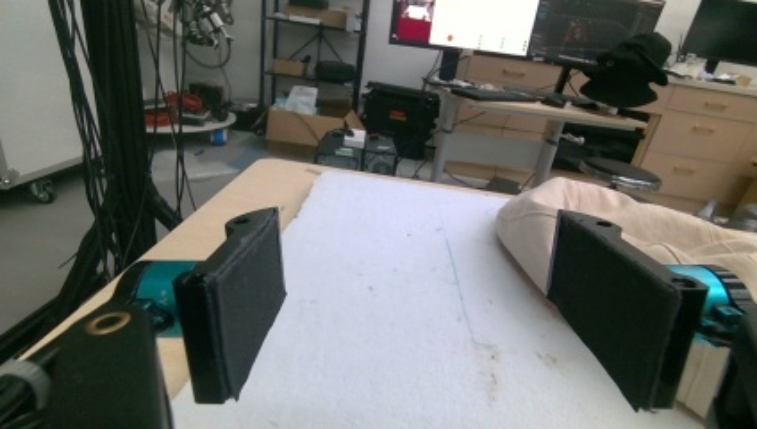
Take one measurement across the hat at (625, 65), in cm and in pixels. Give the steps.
Actual span: about 24.6 cm
Edges: (625, 42), (625, 106)
Span in pixels = 106 - 42 = 64 px
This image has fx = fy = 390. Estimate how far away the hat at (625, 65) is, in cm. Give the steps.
Distance from the camera = focal length * actual span / span in pixels = 390 * 24.6 / 64 = 149.9 cm
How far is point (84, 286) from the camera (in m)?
1.011
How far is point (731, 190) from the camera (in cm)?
267.6
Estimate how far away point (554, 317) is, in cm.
25.2
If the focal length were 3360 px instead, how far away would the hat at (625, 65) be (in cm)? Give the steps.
Distance from the camera = focal length * actual span / span in pixels = 3360 * 24.6 / 64 = 1291.5 cm
